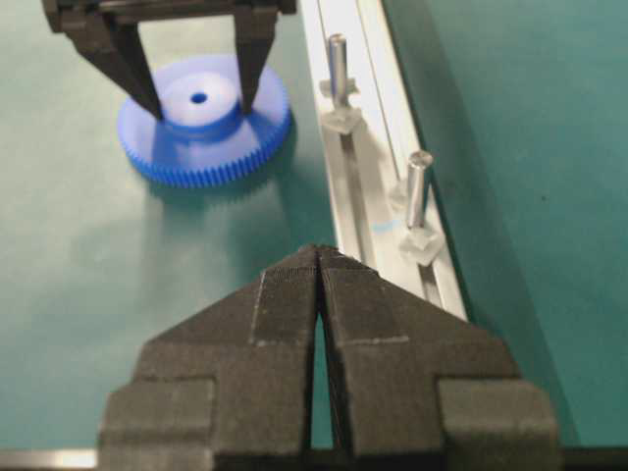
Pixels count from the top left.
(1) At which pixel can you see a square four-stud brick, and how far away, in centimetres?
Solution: Not in frame
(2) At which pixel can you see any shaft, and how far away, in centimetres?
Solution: 419,187, 33.6 cm
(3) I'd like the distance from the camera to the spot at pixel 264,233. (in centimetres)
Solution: 42.6 cm
